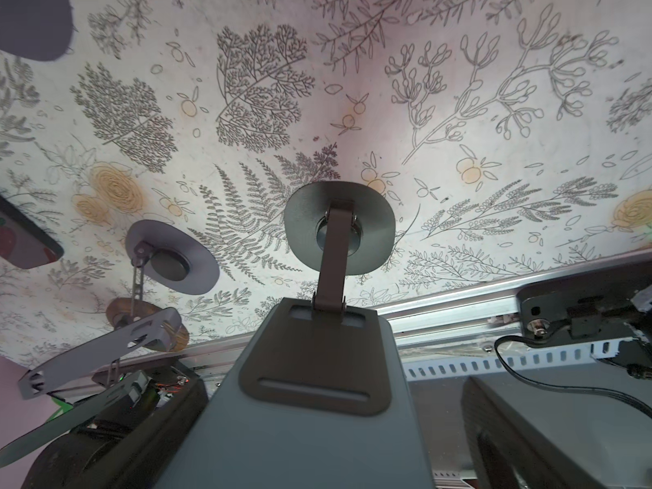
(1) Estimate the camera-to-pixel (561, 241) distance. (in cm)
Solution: 18.1 centimetres
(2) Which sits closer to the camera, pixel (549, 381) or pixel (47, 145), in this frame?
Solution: pixel (47, 145)
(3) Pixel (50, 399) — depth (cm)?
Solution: 57.9 centimetres
